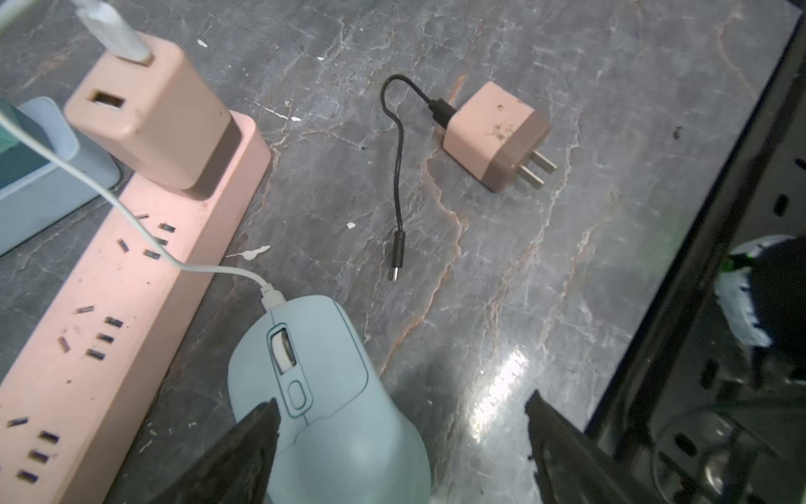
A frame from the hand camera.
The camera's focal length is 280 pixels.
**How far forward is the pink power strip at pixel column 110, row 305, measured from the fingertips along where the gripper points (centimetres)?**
3.7 centimetres

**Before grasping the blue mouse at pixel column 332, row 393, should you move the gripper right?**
No

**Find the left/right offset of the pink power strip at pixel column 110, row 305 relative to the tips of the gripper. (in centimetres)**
Left by 12.5 centimetres

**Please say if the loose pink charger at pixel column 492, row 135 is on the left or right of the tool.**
Right

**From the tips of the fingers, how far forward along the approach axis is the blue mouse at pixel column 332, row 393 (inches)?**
0.6 inches

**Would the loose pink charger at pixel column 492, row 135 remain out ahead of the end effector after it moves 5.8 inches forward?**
No

